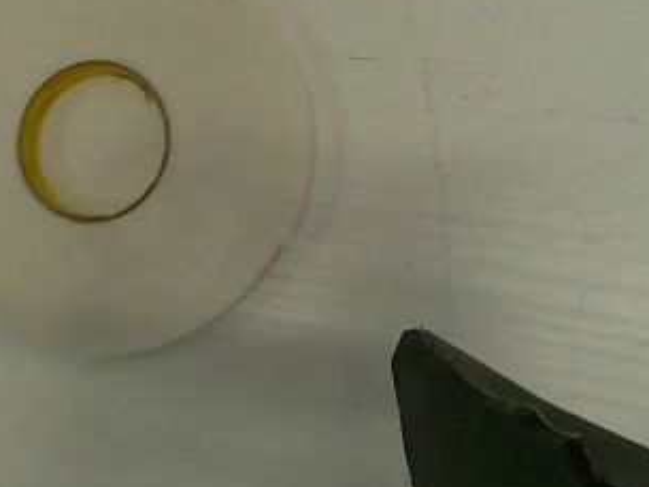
**Question:** Are the camera and the tape roll at pixel column 107, row 141 separated by more than 4in?
**Answer:** yes

**Question:** What's the distance to pixel column 626, row 347 from the camera position? Tell me briefly.
**Answer:** Around 8.1in.

**Question:** Estimate how far from the lens pixel column 90, row 286 is. Tell me briefly.
**Answer:** It's roughly 8.4in from the lens.

**Question:** Give me the depth of pixel column 203, row 481. Tell me briefly.
**Answer:** Somewhere near 8.3in.

**Question:** The tape roll at pixel column 107, row 141 to pixel column 90, row 286, how far? Tell me briefly.
**Answer:** Best guess: 1.5in.

**Question:** Tell me how far into the scene pixel column 252, row 439 sits, measured from the camera. Tell me briefly.
**Answer:** Roughly 8.3in from the viewpoint.

**Question:** Depth of pixel column 550, row 177 from the viewer? Tell me briefly.
**Answer:** The camera is 8.2in from pixel column 550, row 177.

